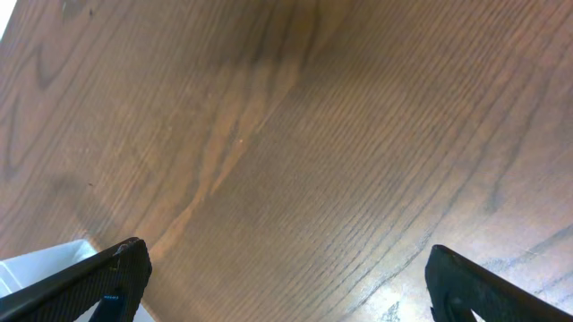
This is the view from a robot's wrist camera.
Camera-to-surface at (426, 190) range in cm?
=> 22.1 centimetres
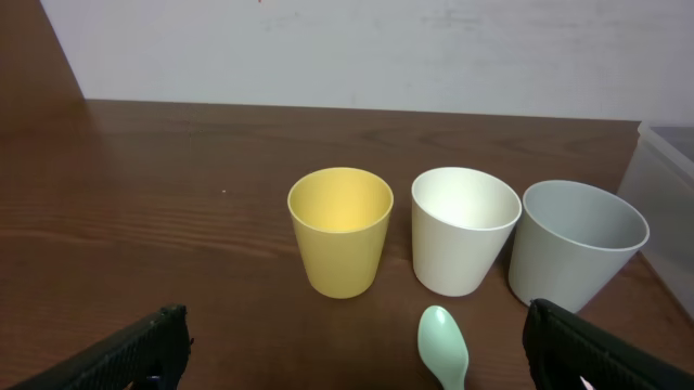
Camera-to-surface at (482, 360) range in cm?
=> 24.1 centimetres
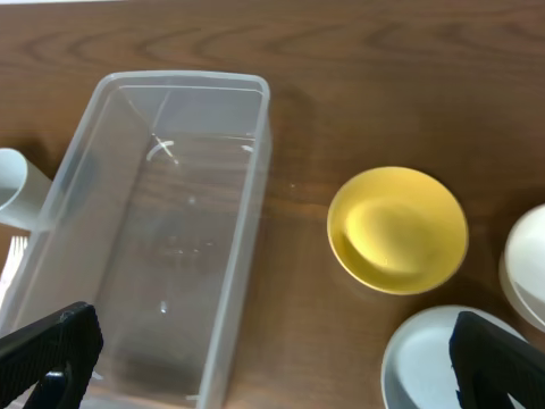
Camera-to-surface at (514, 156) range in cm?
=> 38.2 centimetres
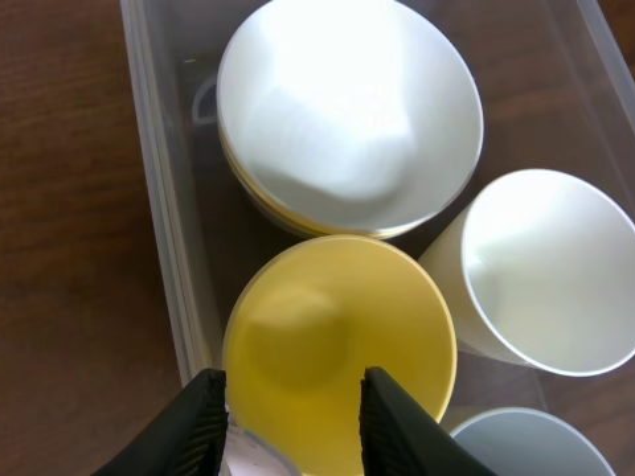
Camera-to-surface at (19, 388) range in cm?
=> 18.8 centimetres
